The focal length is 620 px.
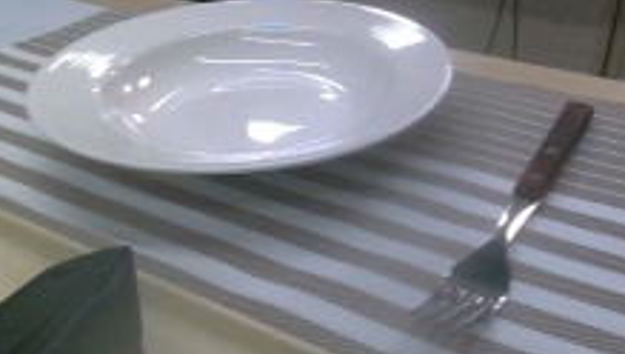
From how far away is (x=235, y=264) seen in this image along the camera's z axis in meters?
0.250

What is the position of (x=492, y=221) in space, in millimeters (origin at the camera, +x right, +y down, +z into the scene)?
(78, 19, 262)

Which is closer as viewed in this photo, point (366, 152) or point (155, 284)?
point (155, 284)

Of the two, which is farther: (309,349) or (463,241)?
(463,241)

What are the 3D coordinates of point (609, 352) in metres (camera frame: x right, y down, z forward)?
(0.101, 0.059, 0.197)

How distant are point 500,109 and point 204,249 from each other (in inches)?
7.47

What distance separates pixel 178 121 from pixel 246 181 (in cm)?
6.3

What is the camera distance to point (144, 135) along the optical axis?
0.320 meters

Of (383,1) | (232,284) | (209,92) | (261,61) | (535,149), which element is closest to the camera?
(232,284)

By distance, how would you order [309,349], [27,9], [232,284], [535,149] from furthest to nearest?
[27,9]
[535,149]
[232,284]
[309,349]

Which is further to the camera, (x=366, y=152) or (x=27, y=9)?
(x=27, y=9)

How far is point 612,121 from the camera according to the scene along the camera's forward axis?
1.094ft

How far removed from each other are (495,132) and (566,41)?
1.212m

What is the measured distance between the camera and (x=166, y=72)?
14.85 inches

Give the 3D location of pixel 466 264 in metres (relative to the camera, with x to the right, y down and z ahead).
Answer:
(0.061, 0.035, 0.239)

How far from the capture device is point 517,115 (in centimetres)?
34.3

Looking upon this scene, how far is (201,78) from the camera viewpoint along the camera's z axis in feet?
1.247

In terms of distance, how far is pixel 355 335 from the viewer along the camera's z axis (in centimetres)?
21.3

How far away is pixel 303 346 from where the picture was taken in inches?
7.63

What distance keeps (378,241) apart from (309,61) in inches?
6.32

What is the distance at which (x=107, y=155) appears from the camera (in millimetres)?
263

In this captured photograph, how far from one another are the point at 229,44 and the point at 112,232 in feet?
0.557

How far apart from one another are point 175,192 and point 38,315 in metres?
0.226
